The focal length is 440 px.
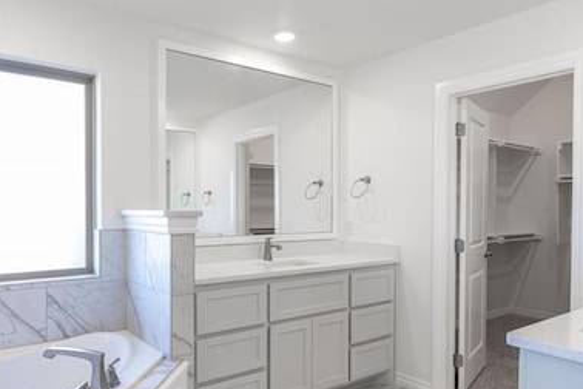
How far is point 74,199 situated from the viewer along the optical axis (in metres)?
2.47

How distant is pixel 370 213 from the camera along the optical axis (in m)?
3.44

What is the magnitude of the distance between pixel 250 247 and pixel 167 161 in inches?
34.2

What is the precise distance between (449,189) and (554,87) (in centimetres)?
267

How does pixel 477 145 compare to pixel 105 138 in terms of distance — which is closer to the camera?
pixel 105 138

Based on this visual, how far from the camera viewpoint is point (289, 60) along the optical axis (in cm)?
333

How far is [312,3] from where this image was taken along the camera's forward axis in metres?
2.50

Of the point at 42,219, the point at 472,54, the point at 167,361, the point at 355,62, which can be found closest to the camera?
the point at 167,361

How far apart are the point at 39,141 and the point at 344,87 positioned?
2.29 m

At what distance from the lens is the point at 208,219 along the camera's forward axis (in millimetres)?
2990

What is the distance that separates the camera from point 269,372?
2.48 metres

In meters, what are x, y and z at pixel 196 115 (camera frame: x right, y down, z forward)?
(-0.63, -0.51, 2.89)

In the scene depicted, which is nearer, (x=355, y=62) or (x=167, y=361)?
(x=167, y=361)

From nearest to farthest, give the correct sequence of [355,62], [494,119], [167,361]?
1. [167,361]
2. [355,62]
3. [494,119]

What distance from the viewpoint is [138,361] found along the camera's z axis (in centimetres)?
194

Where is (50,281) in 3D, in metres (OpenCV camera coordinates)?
(-1.27, 0.46, 2.21)

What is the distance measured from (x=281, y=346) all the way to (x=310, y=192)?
1311 mm

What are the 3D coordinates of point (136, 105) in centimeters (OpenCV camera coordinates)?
(-91, -51, 255)

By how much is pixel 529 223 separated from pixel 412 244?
2575 mm

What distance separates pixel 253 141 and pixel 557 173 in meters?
3.33

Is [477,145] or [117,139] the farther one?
[477,145]

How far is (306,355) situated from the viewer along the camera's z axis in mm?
2666

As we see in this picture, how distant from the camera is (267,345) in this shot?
8.15ft
